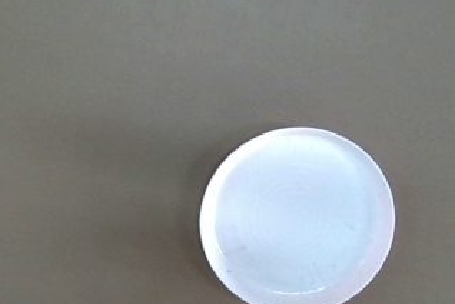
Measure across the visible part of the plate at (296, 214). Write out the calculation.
Actual span ≈ 18.4 cm
Edge pixels: (201, 220), (394, 220)
Apparent span = 394 − 201 = 193 px
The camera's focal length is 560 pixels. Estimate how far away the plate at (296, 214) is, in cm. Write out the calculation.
Distance = focal length × actual span ÷ apparent span = 560 × 18.4 ÷ 193 = 53.4 cm
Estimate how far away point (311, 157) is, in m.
0.528
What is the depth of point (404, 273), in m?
0.549
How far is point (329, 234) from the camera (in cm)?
54.1
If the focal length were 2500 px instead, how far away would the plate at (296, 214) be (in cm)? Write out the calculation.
Distance = focal length × actual span ÷ apparent span = 2500 × 18.4 ÷ 193 = 238.3 cm
